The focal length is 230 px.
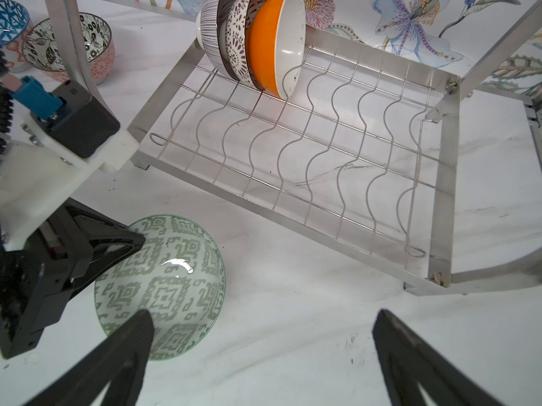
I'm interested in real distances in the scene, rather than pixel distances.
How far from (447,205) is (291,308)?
20.2cm

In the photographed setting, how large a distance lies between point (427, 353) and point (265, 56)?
278 millimetres

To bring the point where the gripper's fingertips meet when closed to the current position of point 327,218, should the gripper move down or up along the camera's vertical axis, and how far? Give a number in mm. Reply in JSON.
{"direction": "up", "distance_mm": 28}

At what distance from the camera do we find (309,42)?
0.356 meters

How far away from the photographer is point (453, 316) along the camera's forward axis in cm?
27.9

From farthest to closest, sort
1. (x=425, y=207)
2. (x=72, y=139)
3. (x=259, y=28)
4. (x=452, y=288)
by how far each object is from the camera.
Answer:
(x=425, y=207)
(x=259, y=28)
(x=452, y=288)
(x=72, y=139)

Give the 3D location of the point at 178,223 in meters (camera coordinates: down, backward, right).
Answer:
(0.019, -0.234, -0.097)

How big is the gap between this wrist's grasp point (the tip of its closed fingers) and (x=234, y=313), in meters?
0.180

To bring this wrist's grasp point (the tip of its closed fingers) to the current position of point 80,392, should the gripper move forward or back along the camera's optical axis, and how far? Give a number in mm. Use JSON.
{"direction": "back", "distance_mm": 37}

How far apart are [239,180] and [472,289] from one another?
0.263 m

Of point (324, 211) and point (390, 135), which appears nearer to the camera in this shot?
point (324, 211)

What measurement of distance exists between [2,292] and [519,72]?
0.736 metres

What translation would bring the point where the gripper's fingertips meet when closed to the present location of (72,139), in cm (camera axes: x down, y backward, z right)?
(-8.1, -2.9, -11.1)

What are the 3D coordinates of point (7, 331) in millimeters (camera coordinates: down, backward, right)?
(70, -129, -153)

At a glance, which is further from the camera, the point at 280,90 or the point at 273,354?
the point at 280,90

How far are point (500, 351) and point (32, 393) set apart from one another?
48.8 centimetres

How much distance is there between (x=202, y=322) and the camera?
8.29 inches

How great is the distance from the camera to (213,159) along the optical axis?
0.314 m

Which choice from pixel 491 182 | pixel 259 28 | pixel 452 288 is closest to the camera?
pixel 452 288

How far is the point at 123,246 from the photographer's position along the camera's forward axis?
20.8cm

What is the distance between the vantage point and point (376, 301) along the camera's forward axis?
0.908ft

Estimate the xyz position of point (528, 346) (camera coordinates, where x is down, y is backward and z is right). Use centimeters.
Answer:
(15.0, -27.6, 28.7)

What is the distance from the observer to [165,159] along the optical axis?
1.021ft

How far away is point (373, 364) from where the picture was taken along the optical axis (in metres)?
0.255

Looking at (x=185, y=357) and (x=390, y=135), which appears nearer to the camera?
(x=185, y=357)

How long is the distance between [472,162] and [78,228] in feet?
1.607

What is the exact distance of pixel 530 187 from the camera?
350 mm
